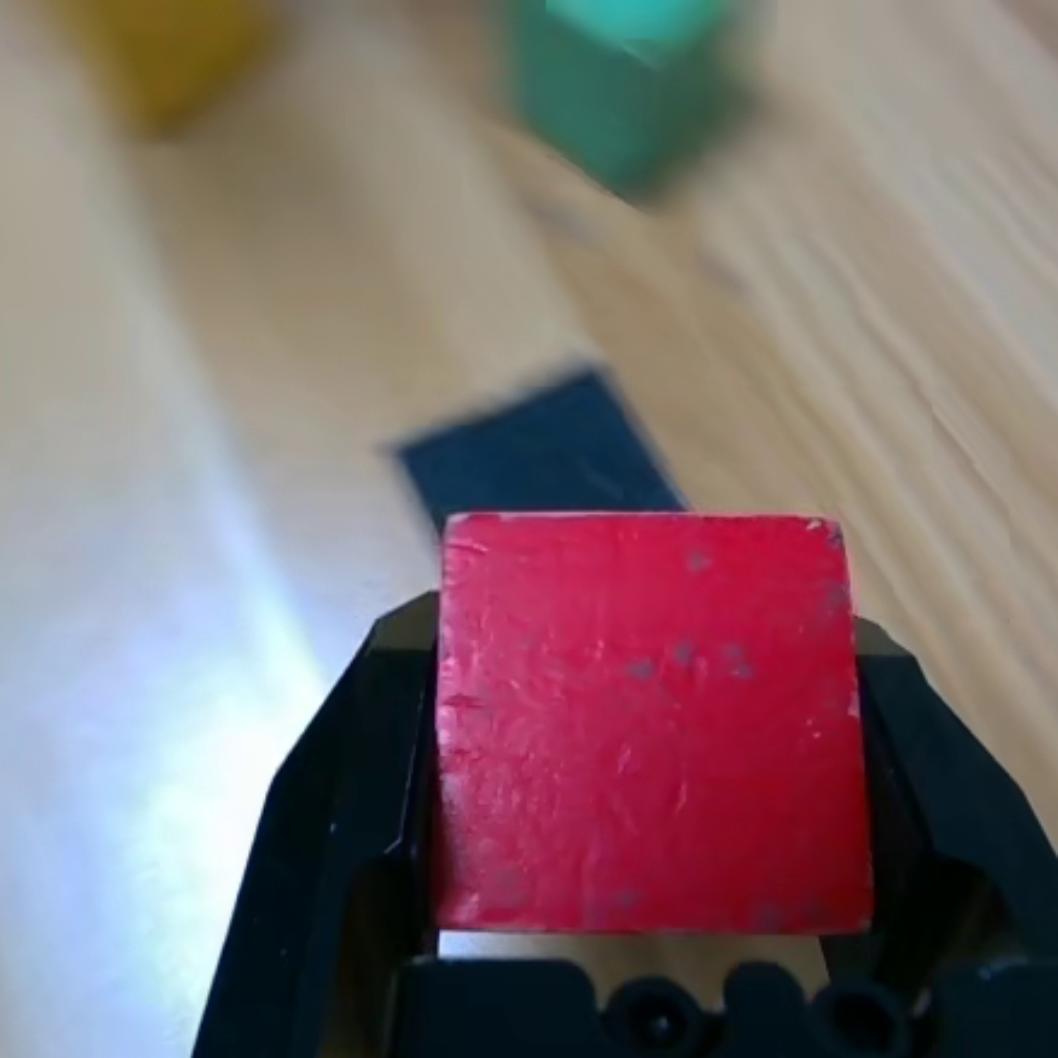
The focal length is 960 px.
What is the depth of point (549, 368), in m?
0.202
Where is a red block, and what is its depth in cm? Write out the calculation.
Location: (650, 723)
Edge pixels: (436, 723), (861, 723)
Apparent size = 861 - 436 = 425 px
Actual size: about 4.3 cm
Depth = focal length * actual size / apparent size = 960 * 4.3 / 425 = 9.7 cm
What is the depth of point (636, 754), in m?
0.096
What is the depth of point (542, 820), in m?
0.094
